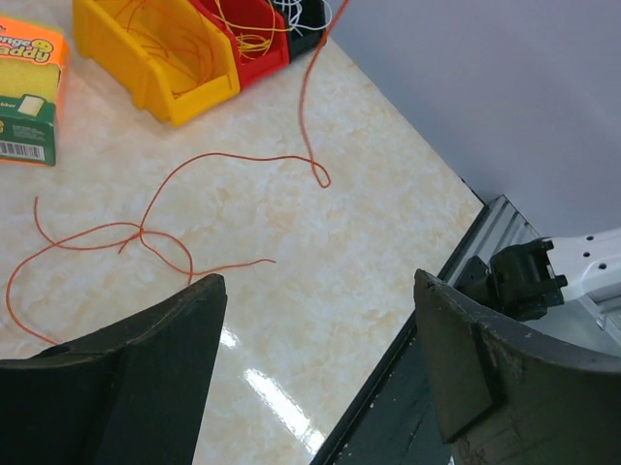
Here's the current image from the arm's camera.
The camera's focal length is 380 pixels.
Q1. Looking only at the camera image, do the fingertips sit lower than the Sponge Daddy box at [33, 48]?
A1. Yes

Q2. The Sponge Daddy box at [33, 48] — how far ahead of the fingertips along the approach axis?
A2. 274 millimeters

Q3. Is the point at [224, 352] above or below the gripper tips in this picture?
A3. Below

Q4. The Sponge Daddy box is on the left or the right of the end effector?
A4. Left

